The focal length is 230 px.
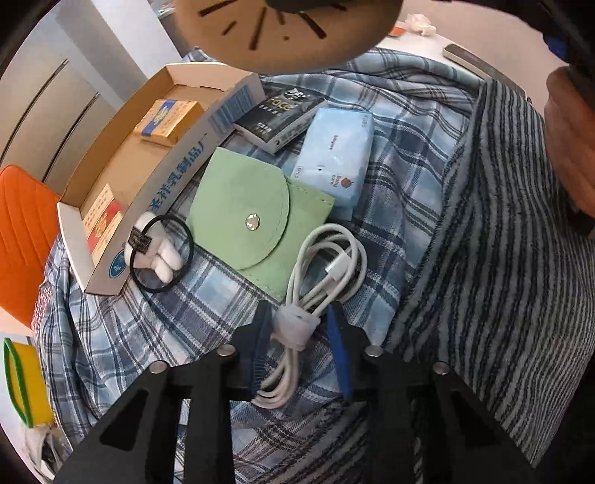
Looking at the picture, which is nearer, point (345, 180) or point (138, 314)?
point (345, 180)

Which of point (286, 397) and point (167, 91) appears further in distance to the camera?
point (167, 91)

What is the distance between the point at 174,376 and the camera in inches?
2.48

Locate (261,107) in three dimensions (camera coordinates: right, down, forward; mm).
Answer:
(-29, -115, 160)

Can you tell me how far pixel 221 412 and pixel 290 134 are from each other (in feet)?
0.566

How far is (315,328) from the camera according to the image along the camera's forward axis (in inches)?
4.51

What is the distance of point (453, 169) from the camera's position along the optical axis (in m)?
0.122

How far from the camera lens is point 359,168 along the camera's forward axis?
124 mm

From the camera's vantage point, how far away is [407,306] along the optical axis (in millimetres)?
115

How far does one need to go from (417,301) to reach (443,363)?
5.6 centimetres

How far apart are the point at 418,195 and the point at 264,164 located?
103mm

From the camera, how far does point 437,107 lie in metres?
0.150

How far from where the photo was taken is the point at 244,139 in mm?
179

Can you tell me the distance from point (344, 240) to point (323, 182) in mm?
35

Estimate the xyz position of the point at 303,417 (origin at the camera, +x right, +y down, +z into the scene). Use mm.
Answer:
(4, 97, 105)

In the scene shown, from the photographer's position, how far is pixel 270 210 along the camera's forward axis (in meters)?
0.128

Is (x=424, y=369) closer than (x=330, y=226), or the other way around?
(x=424, y=369)

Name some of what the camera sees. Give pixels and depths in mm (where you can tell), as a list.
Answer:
- striped grey cloth (501, 260)
- coiled white cable (319, 268)
- tray (111, 174): 205 mm
- pale blue tissue pack (334, 156): 128 mm
- blue plaid shirt (402, 164): 144 mm
- white plush charm (156, 253): 145 mm
